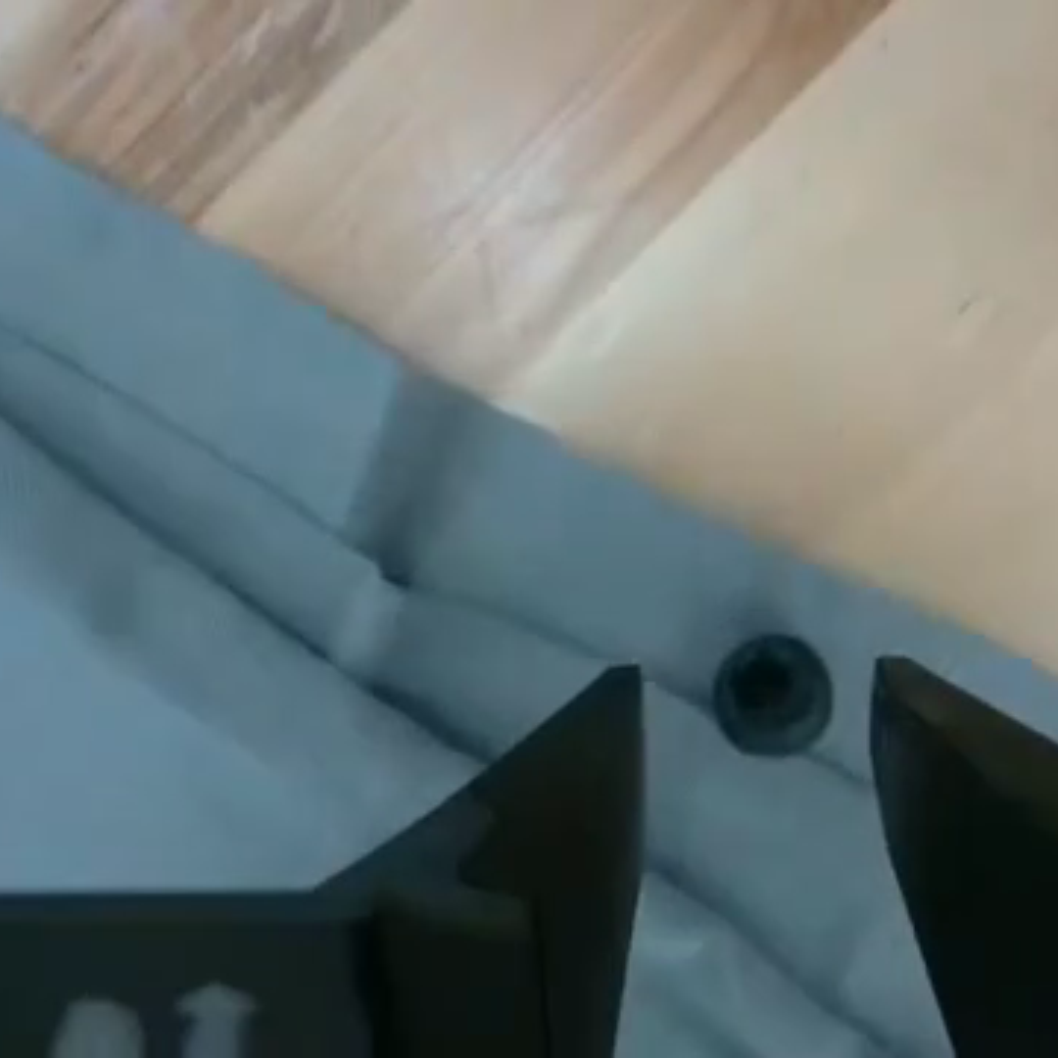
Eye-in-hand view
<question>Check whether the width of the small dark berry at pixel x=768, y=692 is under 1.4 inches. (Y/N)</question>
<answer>Y</answer>
